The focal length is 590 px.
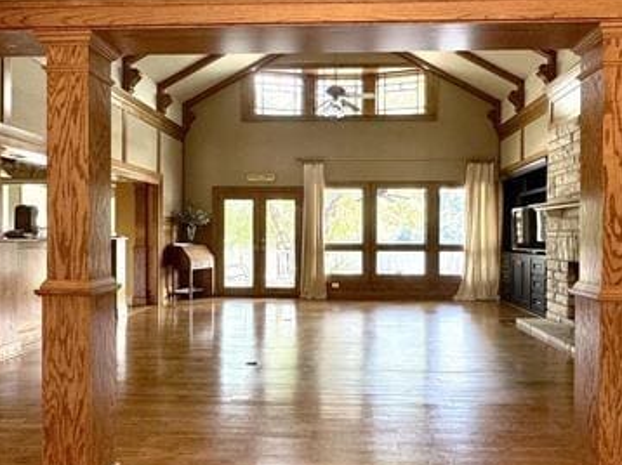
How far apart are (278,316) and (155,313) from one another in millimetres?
1831

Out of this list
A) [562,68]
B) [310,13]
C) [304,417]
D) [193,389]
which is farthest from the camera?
[562,68]

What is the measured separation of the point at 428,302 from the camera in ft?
33.2

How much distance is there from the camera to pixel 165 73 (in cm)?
960

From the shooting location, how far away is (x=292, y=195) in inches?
435

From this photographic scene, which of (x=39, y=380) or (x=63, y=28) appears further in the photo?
(x=39, y=380)

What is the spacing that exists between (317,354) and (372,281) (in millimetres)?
5225

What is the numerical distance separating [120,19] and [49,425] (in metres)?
1.66

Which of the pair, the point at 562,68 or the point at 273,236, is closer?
the point at 562,68

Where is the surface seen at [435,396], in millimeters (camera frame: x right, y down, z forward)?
(903, 1189, 4213)

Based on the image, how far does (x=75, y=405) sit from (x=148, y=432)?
1174 mm

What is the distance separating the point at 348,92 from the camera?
10.7 m

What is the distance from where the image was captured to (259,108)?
1113 centimetres

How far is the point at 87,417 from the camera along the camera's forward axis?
95.3 inches

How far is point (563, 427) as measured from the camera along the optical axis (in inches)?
139

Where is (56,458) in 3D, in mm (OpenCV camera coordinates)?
(-1029, 920, 2415)

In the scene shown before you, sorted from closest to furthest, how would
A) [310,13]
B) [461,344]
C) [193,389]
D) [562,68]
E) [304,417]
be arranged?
[310,13] < [304,417] < [193,389] < [461,344] < [562,68]

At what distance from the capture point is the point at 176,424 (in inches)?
143

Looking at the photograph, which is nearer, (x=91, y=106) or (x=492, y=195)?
(x=91, y=106)

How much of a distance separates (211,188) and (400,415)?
801cm

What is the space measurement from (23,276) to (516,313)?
6568 millimetres

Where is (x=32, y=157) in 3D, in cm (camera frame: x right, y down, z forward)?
(-298, -81, 643)

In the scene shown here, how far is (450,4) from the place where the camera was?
2.23 metres
